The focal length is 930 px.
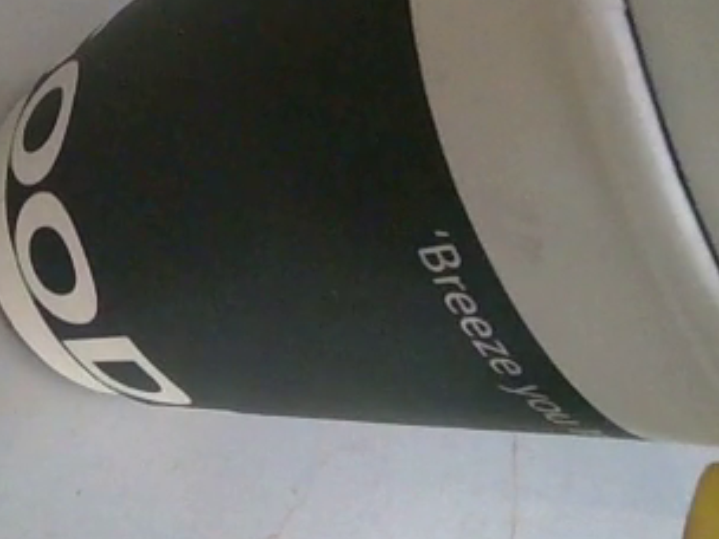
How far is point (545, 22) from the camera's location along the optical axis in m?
0.067

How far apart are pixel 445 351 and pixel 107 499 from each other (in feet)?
0.311

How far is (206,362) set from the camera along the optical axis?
0.113 m

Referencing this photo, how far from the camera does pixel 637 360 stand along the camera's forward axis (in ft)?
0.257

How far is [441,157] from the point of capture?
0.077m

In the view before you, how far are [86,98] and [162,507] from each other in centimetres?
8.5

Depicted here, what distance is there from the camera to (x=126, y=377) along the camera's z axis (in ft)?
0.432

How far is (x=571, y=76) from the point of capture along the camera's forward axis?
0.067m

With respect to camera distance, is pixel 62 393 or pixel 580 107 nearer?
pixel 580 107

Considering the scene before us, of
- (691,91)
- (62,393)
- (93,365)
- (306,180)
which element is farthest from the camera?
(62,393)

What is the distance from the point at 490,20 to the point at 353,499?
157 millimetres

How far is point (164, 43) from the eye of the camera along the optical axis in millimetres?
101

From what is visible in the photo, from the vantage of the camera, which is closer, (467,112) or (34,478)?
(467,112)

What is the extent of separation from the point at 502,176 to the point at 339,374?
1.34 inches

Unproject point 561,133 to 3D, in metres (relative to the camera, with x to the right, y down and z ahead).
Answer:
(0.014, -0.010, 0.070)

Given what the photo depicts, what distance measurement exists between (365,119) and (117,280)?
48 millimetres

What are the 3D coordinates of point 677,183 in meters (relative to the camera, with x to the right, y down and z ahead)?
(0.022, -0.006, 0.068)

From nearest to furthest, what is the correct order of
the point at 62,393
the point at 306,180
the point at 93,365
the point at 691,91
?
1. the point at 691,91
2. the point at 306,180
3. the point at 93,365
4. the point at 62,393

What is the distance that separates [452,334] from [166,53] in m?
0.044

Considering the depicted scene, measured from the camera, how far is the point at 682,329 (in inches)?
2.89

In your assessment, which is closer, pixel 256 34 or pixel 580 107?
pixel 580 107

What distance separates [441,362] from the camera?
0.090 meters

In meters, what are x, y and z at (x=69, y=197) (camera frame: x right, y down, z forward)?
(-0.038, -0.009, 0.117)
